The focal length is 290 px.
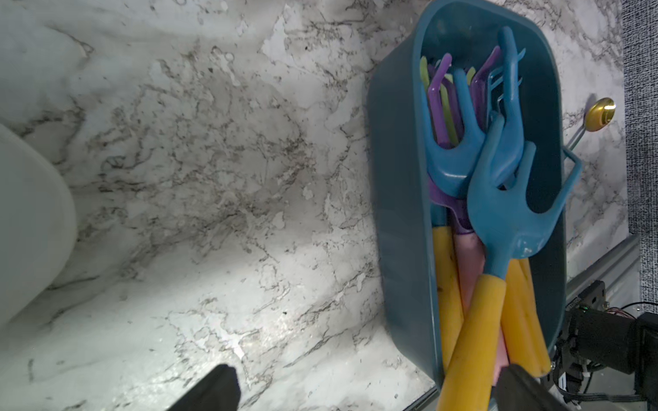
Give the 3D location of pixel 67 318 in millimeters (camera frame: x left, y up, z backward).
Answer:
(112, -46, -138)

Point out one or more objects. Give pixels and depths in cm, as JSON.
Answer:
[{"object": "storage box", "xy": [401, 219], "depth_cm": 17.3}, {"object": "blue rake", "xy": [498, 219], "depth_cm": 16.9}]

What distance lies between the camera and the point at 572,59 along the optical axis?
0.352m

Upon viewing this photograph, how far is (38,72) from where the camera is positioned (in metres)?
0.135

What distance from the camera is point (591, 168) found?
384 millimetres

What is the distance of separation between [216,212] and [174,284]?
0.130ft

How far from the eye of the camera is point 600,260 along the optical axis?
404 millimetres

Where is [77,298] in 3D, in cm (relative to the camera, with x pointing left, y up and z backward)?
(10.9, -3.9, -13.9)

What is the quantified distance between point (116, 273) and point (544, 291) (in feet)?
0.996

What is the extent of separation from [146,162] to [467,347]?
0.183 m

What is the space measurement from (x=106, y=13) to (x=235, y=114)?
0.063 metres

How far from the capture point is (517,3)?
0.957ft

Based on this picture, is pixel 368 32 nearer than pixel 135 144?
No

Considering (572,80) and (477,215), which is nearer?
(477,215)

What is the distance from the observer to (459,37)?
0.630 ft

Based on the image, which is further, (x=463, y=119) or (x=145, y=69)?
(x=463, y=119)

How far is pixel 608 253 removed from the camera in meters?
0.423

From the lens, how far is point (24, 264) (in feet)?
0.434
